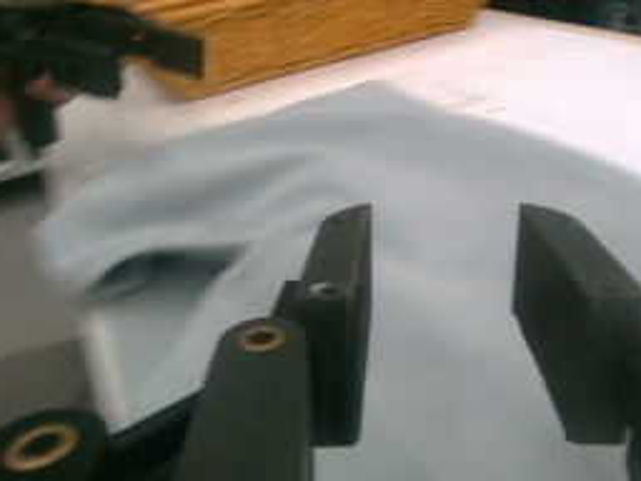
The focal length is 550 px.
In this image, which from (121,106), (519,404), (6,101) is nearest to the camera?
(519,404)

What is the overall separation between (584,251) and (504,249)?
0.177 m

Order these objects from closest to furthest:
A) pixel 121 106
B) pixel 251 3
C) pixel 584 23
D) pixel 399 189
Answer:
pixel 399 189
pixel 251 3
pixel 121 106
pixel 584 23

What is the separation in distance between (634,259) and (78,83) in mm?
272

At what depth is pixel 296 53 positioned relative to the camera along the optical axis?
0.519 m

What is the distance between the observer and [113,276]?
0.856 feet

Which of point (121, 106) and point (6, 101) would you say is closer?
point (6, 101)

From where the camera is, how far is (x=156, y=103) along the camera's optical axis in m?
0.511

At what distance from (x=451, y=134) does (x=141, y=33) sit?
19.2cm

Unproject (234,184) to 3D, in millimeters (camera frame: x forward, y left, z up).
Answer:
(303, 45, 31)

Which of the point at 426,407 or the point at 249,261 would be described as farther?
the point at 249,261

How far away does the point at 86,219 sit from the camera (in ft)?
0.919

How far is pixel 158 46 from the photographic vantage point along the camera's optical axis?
325mm

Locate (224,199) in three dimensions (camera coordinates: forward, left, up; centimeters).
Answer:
(29.5, 4.9, 2.2)

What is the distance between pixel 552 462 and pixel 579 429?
0.331 ft

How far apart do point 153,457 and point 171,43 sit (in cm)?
29.7

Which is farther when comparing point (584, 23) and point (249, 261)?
point (584, 23)

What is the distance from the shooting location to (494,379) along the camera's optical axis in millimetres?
184

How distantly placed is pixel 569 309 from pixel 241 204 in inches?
9.26

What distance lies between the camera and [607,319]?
0.061 metres

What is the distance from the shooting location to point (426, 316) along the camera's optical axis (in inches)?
8.53

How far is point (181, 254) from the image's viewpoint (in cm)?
26.9

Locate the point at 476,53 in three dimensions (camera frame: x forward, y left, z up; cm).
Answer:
(51.1, -15.3, 18.3)
